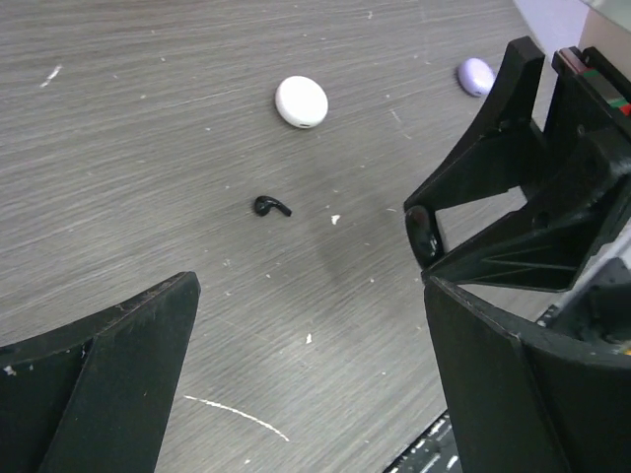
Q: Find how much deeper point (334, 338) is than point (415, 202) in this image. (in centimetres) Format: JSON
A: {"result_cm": 5.0}
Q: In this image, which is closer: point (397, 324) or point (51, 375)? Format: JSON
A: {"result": "point (51, 375)"}
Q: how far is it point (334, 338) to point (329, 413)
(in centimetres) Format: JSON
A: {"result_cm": 5.5}
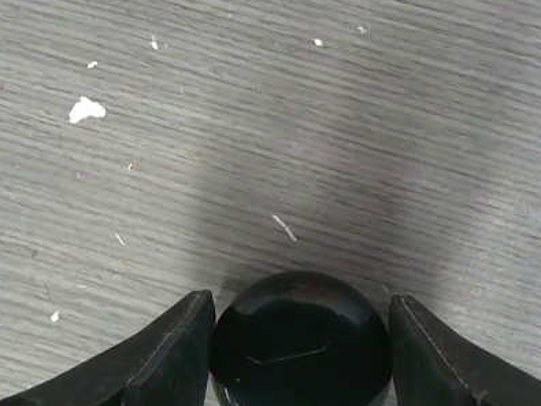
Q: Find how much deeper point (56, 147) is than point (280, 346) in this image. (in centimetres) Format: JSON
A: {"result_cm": 2.7}
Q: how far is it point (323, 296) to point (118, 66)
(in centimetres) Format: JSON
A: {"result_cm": 8.5}
